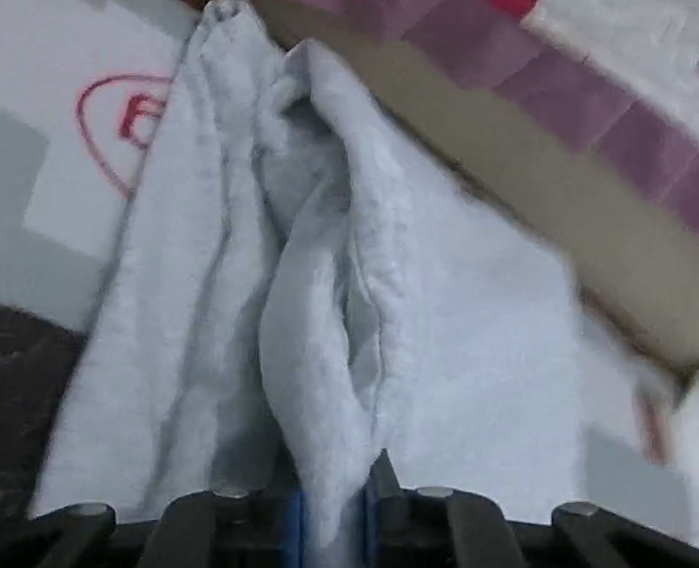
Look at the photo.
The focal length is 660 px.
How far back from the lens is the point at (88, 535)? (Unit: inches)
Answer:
Its depth is about 3.2 inches.
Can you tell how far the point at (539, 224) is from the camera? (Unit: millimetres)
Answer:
That's 419 millimetres.
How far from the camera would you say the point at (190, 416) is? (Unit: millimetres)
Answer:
176 millimetres, roughly.
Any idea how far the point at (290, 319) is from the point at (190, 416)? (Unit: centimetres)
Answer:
It comes to 3.8 centimetres.
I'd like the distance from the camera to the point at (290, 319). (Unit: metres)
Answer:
0.178 metres.
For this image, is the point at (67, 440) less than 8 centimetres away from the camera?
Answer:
nope
